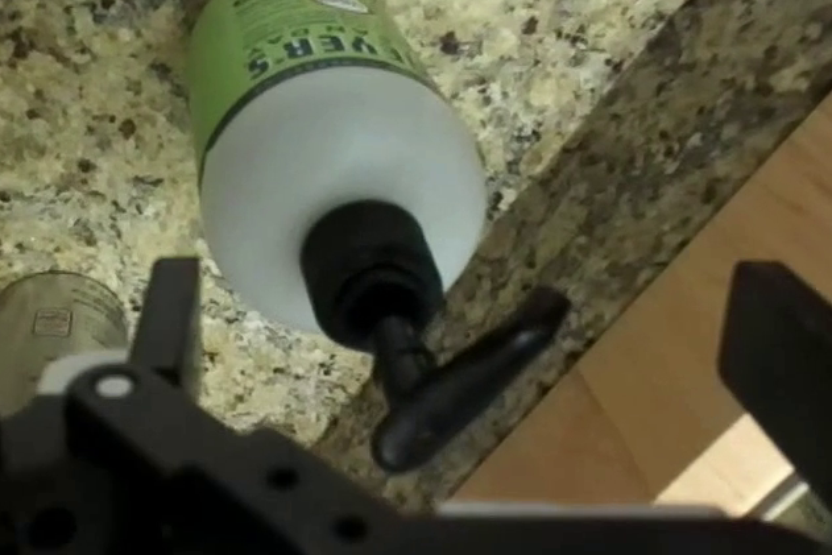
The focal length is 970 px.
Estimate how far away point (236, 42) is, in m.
0.250
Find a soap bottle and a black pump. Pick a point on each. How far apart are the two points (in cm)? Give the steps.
Soap bottle: pixel (338, 162), depth ~ 20.1 cm
Black pump: pixel (368, 264), depth ~ 18.8 cm
Gap in the image plane ~ 2.1 cm
Depth gap = 20.1 - 18.8 = 1.3 cm
Total distance = sqrt(gap in the image plane**2 + depth gap**2) = sqrt(2.1**2 + 1.3**2) = 2.5 cm
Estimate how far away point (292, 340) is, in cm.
38.0
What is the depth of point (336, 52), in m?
0.224
